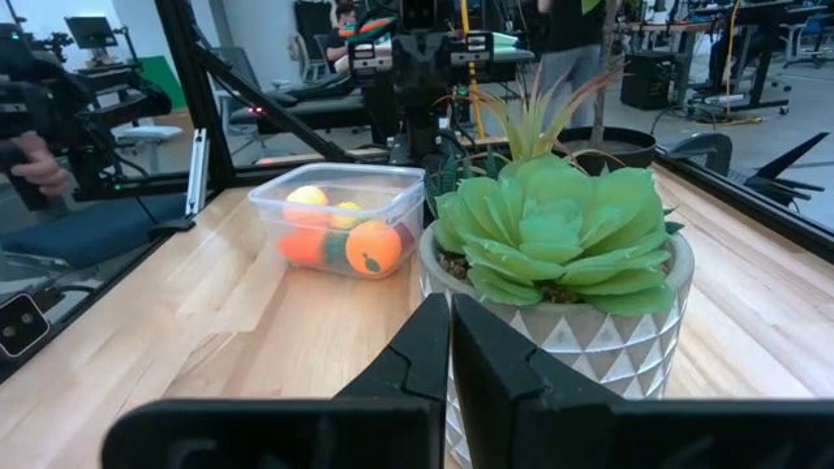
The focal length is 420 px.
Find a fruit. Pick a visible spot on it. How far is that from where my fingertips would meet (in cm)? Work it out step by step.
Where the fingertips would meet: pixel (456, 309), depth ≈ 10.9 cm
Fruit: pixel (374, 245), depth ≈ 40.8 cm
Ahead = object depth - fingertip depth = 40.8 - 10.9 = 29.9 cm
Right of the fingertips ≈ -5.0 cm
Down from the fingertips ≈ -1.1 cm
Total distance = √(ahead² + right² + down²) = √(29.9² + (-5.0)² + (-1.1)²) = 30.3 cm
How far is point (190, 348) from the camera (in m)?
0.361
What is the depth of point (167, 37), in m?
0.638
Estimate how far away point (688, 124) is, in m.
3.406
